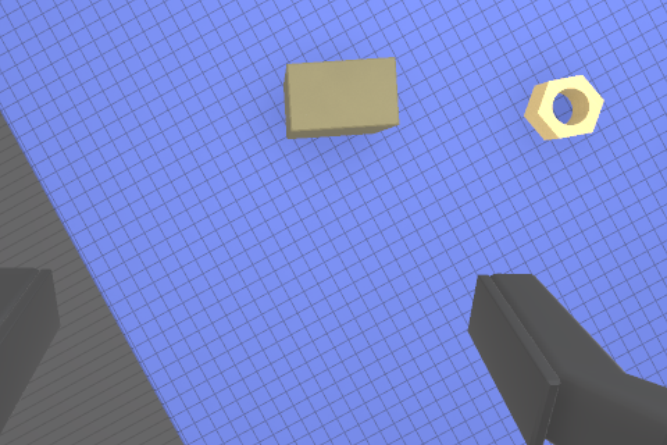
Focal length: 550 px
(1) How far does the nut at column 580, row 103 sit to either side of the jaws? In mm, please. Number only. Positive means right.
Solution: +212
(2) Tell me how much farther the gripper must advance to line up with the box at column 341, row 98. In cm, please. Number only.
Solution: 20.9
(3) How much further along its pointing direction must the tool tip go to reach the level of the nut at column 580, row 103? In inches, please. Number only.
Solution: 10.7
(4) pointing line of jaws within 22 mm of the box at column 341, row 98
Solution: no
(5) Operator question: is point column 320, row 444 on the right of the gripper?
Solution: yes
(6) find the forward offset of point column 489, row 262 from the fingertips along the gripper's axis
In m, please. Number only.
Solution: 0.242
